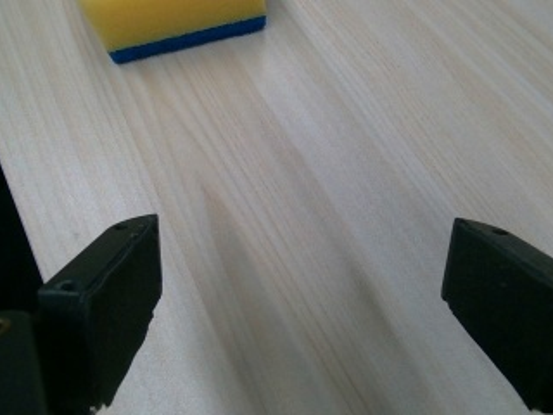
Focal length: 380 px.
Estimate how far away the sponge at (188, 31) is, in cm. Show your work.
True size ≈ 6.6 cm
Edges: (95, 31), (254, 31)
Size in pixels = 254 - 95 = 159 px
Depth = focal length * true size / size in pixels = 380 * 6.6 / 159 = 15.8 cm
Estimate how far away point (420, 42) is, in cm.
16.2
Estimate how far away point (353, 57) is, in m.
0.161
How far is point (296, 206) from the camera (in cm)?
14.2
